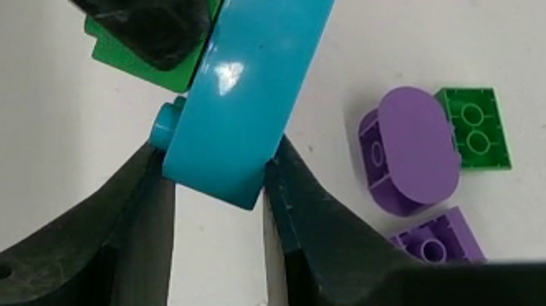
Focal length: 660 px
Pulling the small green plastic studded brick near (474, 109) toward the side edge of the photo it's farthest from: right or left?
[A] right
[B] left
B
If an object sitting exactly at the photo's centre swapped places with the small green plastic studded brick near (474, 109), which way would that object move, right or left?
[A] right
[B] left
A
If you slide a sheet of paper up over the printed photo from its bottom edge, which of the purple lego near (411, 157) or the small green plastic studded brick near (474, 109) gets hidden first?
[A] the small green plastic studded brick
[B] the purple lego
B
